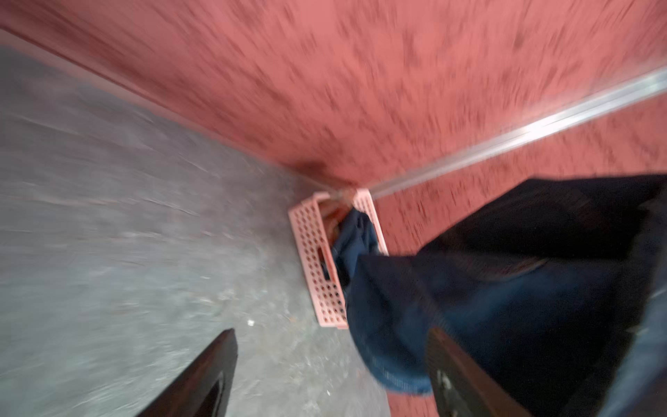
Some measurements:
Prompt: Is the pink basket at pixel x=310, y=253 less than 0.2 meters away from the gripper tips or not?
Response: Nope.

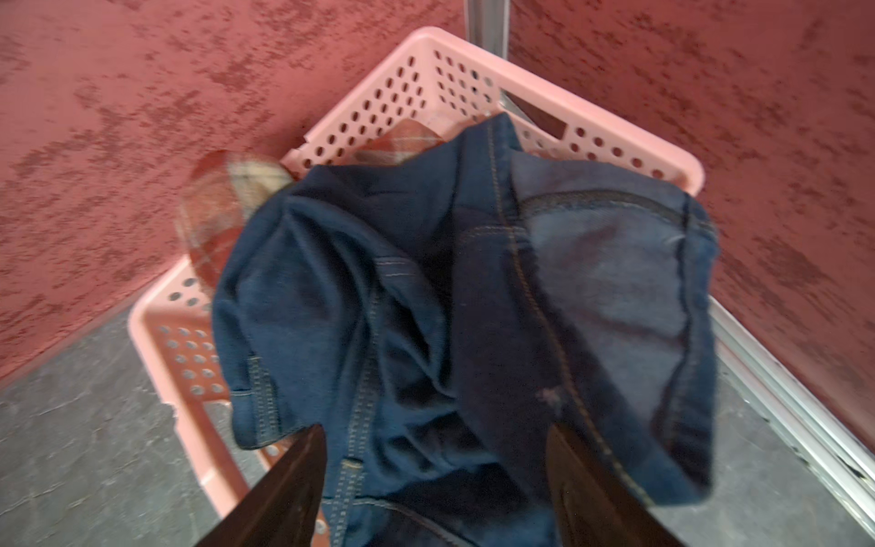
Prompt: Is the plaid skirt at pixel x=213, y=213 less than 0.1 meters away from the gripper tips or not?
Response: Nope.

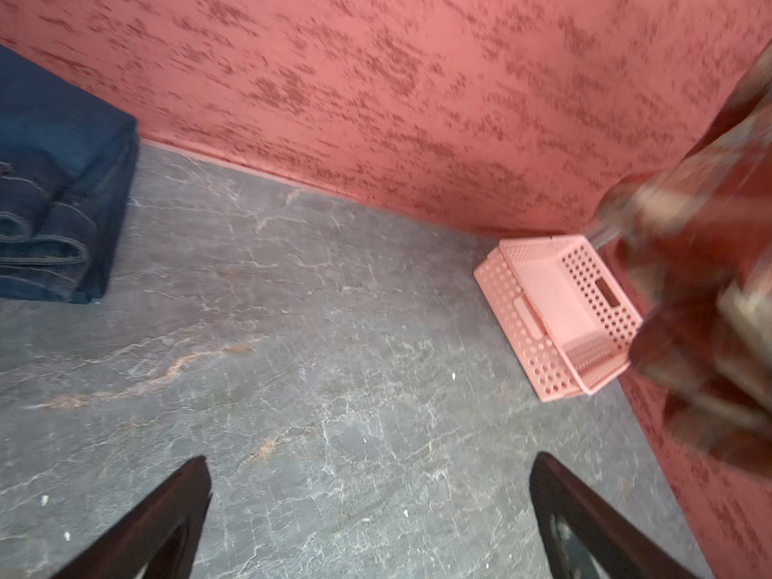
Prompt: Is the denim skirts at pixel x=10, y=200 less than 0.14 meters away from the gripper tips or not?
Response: Nope.

